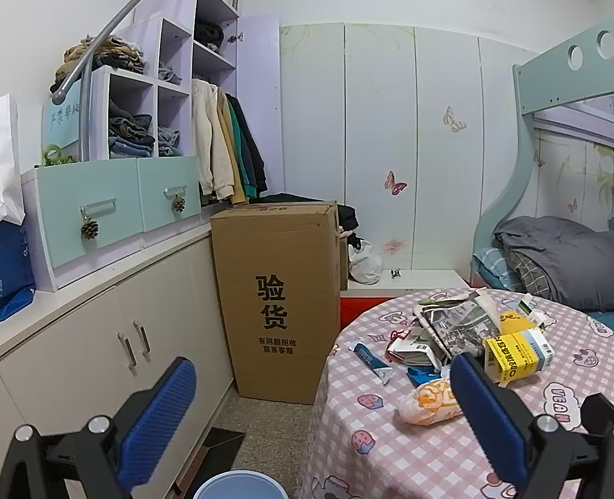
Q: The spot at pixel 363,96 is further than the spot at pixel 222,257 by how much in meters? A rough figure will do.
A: 0.4 meters.
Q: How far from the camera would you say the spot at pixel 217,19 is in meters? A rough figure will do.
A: 1.3 meters.
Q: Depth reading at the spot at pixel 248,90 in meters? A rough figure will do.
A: 1.5 meters.
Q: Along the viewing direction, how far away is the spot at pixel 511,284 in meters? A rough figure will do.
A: 1.2 meters.
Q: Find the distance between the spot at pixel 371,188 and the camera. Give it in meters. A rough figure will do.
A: 1.6 meters.
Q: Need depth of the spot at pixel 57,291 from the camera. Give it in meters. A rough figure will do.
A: 0.5 meters.
